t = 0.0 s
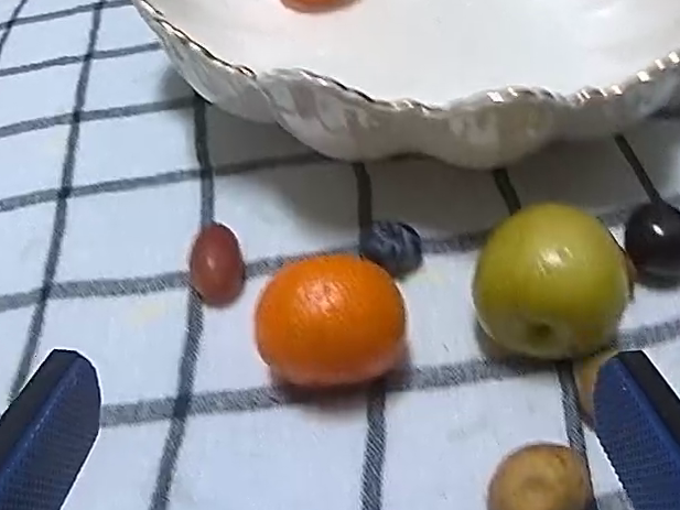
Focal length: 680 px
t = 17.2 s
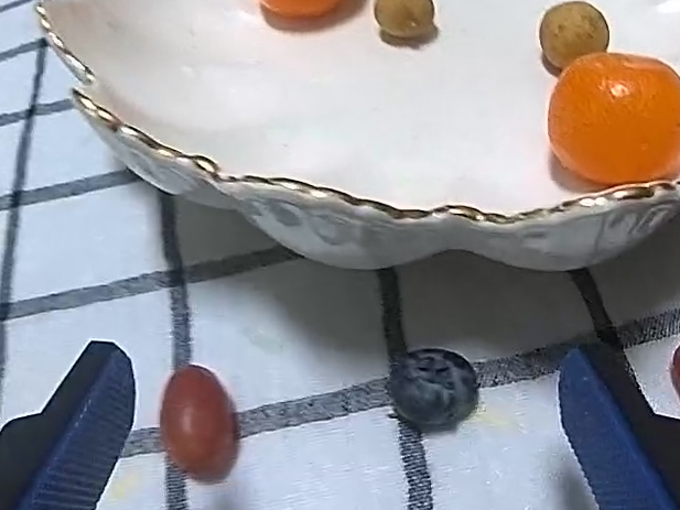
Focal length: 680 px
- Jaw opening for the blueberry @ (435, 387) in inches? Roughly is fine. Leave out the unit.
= 1
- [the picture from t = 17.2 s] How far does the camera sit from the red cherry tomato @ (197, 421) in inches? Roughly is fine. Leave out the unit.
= 6
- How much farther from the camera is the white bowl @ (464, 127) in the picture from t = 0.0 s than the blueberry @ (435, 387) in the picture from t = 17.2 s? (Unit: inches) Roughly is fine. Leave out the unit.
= 2
